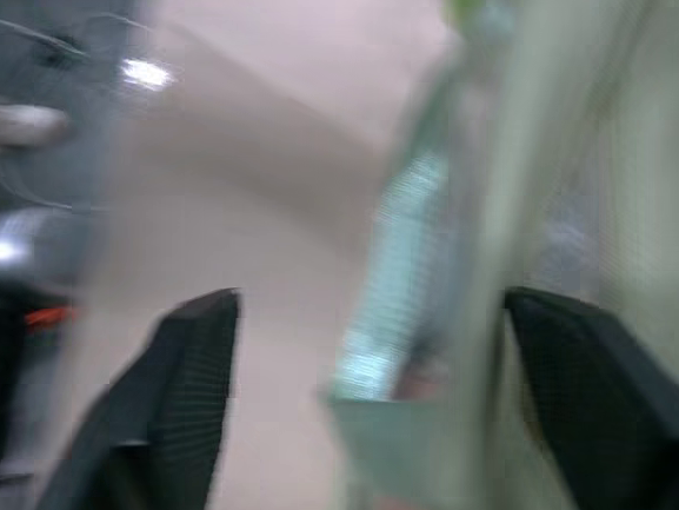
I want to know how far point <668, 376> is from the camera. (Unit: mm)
67
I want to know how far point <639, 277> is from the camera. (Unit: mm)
98
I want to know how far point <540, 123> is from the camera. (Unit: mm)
85
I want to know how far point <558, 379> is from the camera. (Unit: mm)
79
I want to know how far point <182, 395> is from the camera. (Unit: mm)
67
